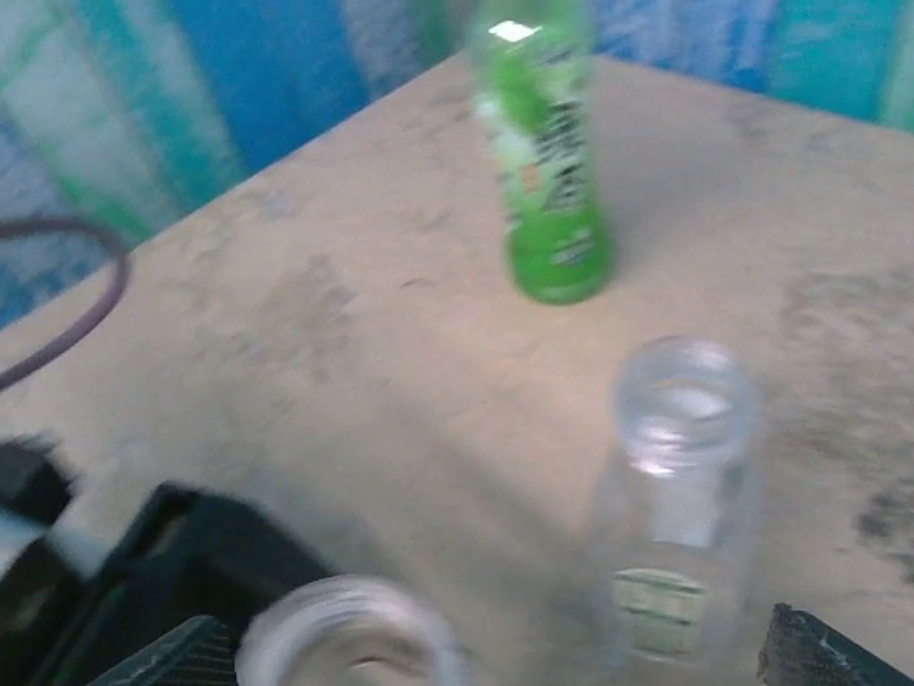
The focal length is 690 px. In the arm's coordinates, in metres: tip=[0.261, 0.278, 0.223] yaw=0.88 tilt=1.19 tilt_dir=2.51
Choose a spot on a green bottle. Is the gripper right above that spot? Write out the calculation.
Green bottle: pixel (531, 44)
Going straight down, the gripper lands: below the picture
Error right in the picture ≈ 0.011 m
Error up in the picture ≈ 0.314 m
Picture right, in the arm's axes = (cos(yaw), sin(yaw)) = (cos(0.88), sin(0.88)) = (0.637, 0.771)
Picture up, in the arm's axes = (-sin(yaw), cos(yaw)) = (-0.771, 0.637)
Move = error right · picture right + error up · picture up = 0.011 · (0.637, 0.771) + 0.314 · (-0.771, 0.637) = (-0.235, 0.208) m
Target = tip + move = (0.261, 0.278) + (-0.235, 0.208) = (0.026, 0.486) m
Distance to move = √((-0.235)² + 0.208²) = 0.314 m
Lined up (within 0.02 m)? 0.314 ≥ 0.02, so no
